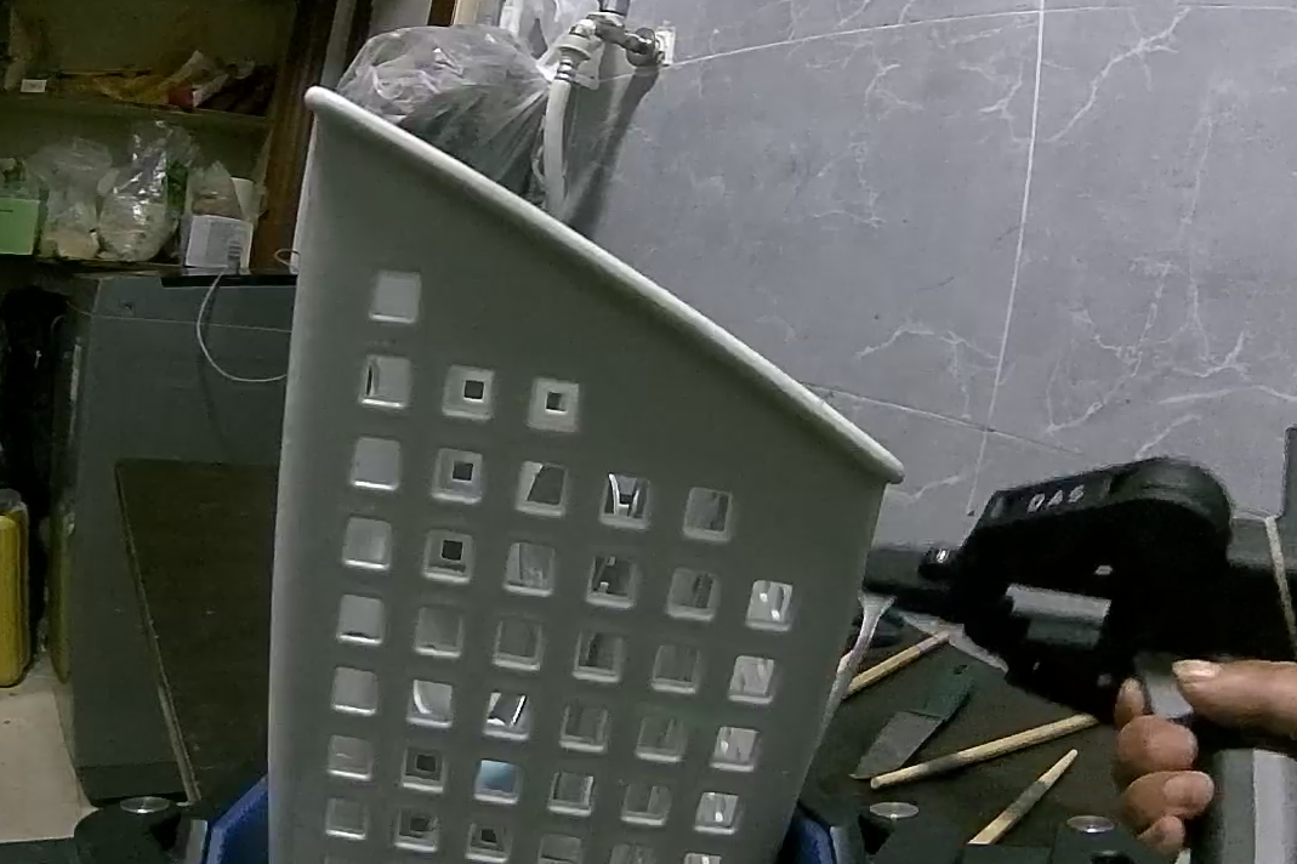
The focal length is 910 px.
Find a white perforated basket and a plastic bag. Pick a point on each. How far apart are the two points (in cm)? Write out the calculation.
White perforated basket: at (527, 407), depth ≈ 10.3 cm
Plastic bag: at (460, 89), depth ≈ 73.1 cm
Gap in the image plane ≈ 39.8 cm
Depth gap = 73.1 - 10.3 = 62.8 cm
Total distance = √(gap in the image plane² + depth gap²) = √(39.8² + 62.8²) = 74.3 cm
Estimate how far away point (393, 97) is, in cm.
72.5
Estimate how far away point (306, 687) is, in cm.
11.6
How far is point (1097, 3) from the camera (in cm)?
42.6
